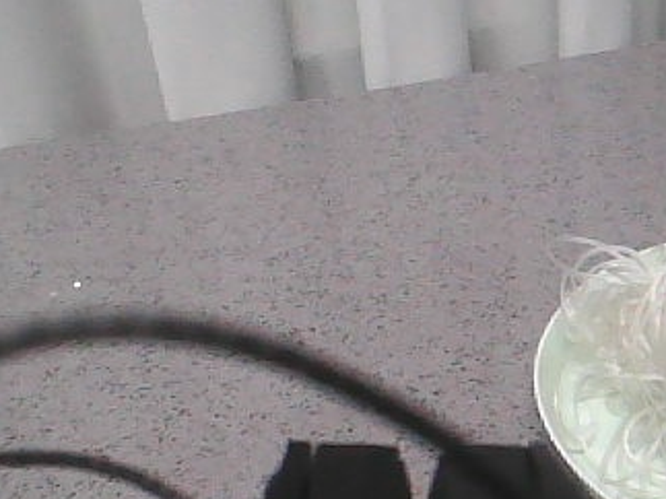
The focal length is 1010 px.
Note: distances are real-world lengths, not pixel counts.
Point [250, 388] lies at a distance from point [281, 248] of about 10.7 centimeters.
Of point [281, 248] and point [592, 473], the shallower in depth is point [592, 473].
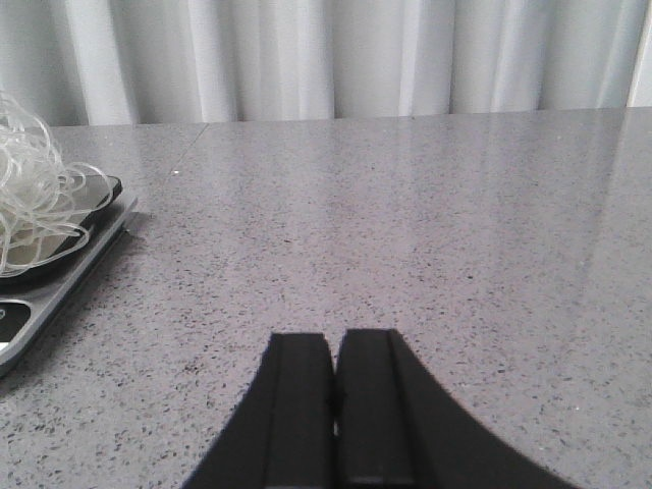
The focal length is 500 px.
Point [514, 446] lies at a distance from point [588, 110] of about 60.2 centimeters.
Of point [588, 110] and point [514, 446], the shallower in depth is point [514, 446].
